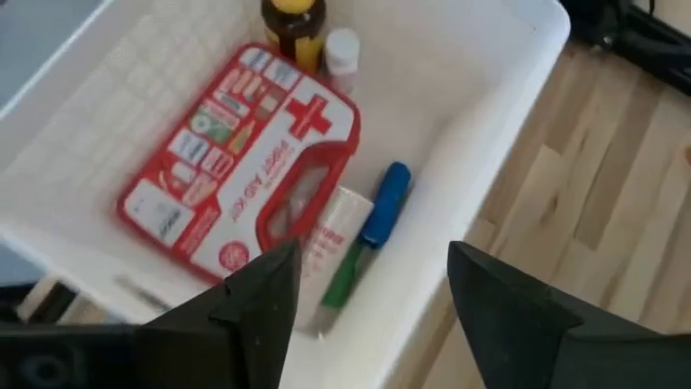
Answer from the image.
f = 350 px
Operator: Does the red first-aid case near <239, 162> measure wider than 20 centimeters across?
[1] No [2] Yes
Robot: [1]
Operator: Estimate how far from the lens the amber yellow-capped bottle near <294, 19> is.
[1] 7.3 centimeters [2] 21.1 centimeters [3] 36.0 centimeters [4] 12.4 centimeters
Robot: [3]
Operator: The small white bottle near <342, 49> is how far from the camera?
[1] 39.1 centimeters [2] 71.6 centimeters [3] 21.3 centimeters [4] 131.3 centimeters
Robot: [1]
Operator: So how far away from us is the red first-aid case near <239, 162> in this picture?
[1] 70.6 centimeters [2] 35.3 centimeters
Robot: [2]
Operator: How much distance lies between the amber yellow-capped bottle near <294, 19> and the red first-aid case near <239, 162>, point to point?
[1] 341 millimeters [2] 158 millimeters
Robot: [2]
